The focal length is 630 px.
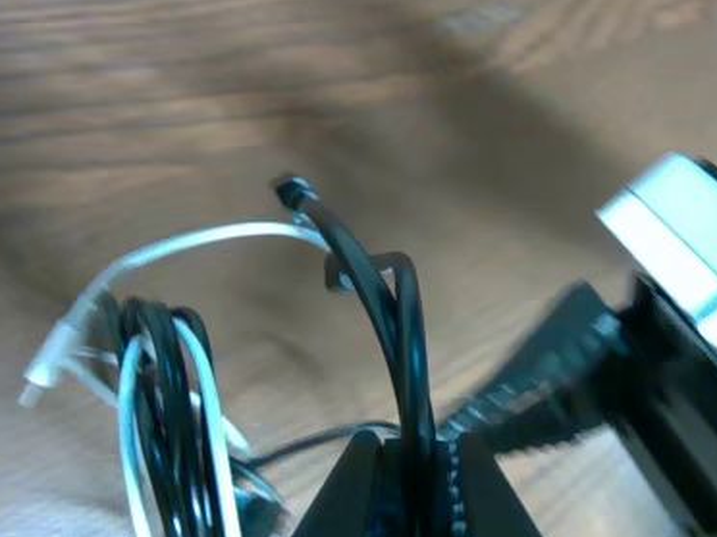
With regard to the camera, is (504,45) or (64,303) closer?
(64,303)

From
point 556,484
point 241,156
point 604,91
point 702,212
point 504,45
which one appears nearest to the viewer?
point 702,212

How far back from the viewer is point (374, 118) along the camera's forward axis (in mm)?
381

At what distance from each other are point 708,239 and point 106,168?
10.29 inches

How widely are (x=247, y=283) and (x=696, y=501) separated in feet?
0.72

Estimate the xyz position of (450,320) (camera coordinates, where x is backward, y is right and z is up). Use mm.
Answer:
(-375, 56, -31)

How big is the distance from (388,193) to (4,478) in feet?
0.76

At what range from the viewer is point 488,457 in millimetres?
83

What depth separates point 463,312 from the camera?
381 millimetres

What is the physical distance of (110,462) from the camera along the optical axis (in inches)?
10.77

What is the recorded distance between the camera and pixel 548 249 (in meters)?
0.43

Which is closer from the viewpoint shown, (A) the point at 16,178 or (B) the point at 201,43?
(A) the point at 16,178

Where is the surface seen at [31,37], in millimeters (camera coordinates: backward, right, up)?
(-295, -147, 105)

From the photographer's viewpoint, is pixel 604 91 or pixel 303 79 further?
pixel 604 91

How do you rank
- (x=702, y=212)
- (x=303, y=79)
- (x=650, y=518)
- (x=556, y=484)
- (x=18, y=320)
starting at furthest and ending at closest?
(x=650, y=518) > (x=556, y=484) > (x=303, y=79) > (x=18, y=320) > (x=702, y=212)

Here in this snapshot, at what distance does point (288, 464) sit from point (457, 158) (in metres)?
0.22

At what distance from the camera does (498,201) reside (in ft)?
1.37

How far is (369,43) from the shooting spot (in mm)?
391

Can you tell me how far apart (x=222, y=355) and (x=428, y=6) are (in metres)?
0.28

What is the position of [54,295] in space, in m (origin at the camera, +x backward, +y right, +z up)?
(-0.277, -0.127, -0.011)

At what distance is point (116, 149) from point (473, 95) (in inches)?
9.40

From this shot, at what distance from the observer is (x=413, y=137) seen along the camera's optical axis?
0.39 m

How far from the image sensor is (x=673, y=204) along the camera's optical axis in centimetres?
12.4
